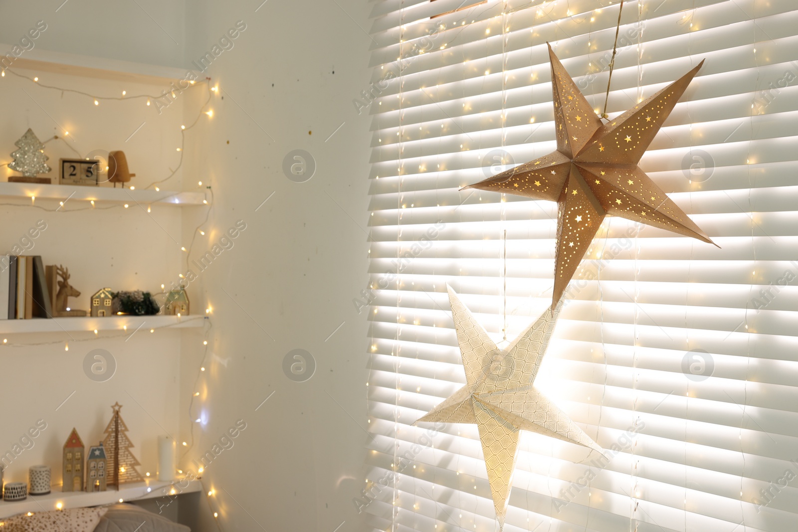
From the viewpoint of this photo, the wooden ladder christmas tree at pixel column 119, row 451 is 277.5 cm away.
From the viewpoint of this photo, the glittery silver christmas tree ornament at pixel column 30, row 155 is 263.5 cm away.
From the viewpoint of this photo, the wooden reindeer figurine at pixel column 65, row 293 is 270.1 cm away.
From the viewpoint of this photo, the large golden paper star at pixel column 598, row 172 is 171.0 cm away.
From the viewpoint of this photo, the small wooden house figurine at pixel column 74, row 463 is 267.7 cm away.
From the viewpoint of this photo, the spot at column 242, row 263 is 271.8 cm away.
